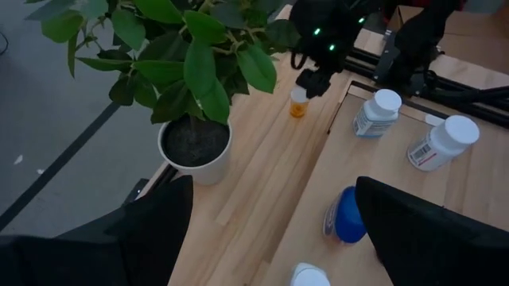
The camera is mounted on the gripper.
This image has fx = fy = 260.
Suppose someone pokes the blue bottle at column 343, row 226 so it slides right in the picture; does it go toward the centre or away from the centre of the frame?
away from the centre
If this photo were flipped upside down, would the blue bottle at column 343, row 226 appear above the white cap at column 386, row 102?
yes
